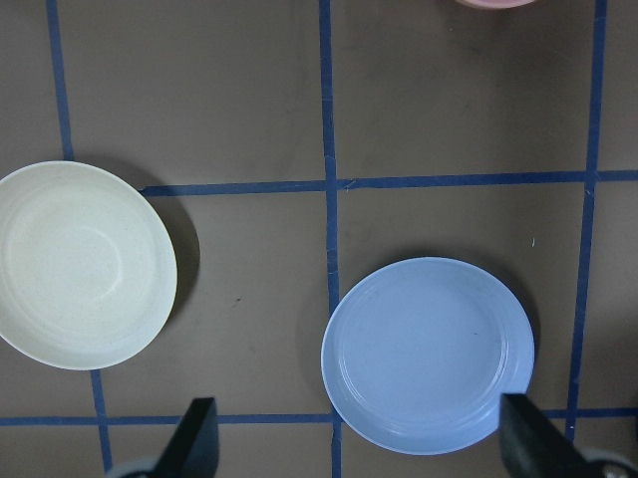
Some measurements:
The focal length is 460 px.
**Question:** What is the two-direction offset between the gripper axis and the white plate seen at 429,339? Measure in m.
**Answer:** Go 0.094 m to the right and 0.074 m down.

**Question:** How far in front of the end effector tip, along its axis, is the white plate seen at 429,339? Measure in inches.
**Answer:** About 11.5 in, forward only.

